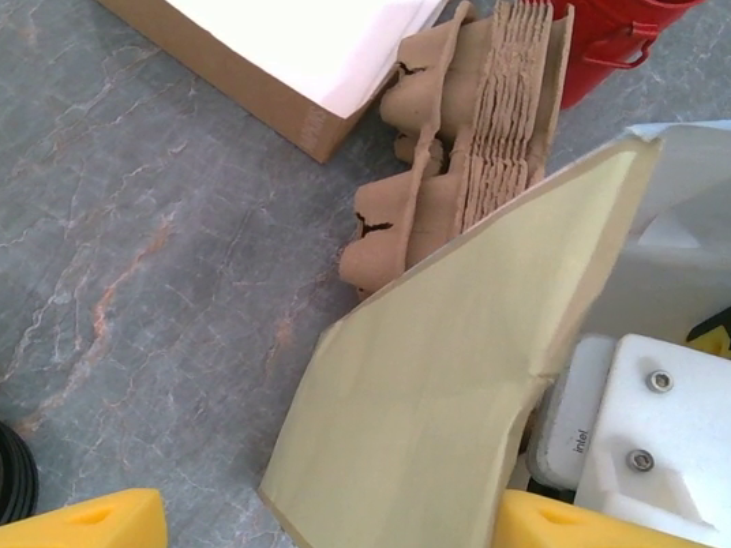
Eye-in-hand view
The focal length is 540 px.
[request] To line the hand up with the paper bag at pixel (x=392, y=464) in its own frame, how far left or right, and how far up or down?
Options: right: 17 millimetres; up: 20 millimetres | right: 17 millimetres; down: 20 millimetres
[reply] right: 17 millimetres; down: 20 millimetres
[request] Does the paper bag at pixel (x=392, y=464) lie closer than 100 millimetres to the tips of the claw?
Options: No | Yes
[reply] Yes
